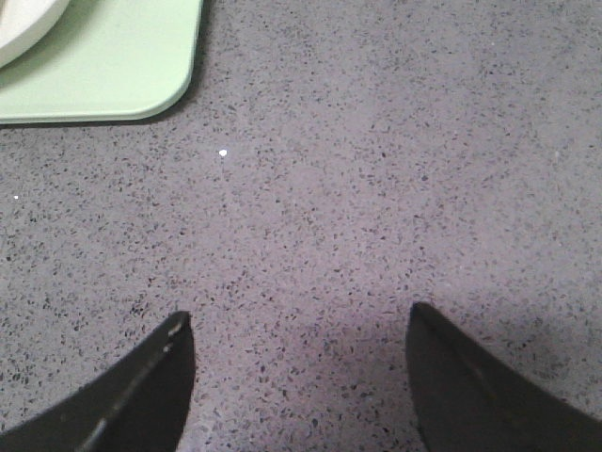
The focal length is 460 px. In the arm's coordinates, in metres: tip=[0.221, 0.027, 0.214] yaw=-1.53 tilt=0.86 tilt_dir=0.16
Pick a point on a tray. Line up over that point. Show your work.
Tray: pixel (114, 66)
Where the gripper would land: (341, 396)
Gap right in the picture ≈ -0.140 m
Gap up in the picture ≈ 0.208 m
Picture right, in the arm's axes = (cos(yaw), sin(yaw)) = (cos(-1.53), sin(-1.53)) = (0.041, -0.999)
Picture up, in the arm's axes = (-sin(yaw), cos(yaw)) = (0.999, 0.041)
Move = gap right × picture right + gap up × picture up = -0.140 × (0.041, -0.999) + 0.208 × (0.999, 0.041) = (0.202, 0.148) m
Target = tip + move = (0.221, 0.027) + (0.202, 0.148) = (0.423, 0.175) m
Distance to move = √(0.202² + 0.148²) = 0.250 m
Lined up to begin with (within 0.02 m)? 0.250 ≥ 0.02, so no
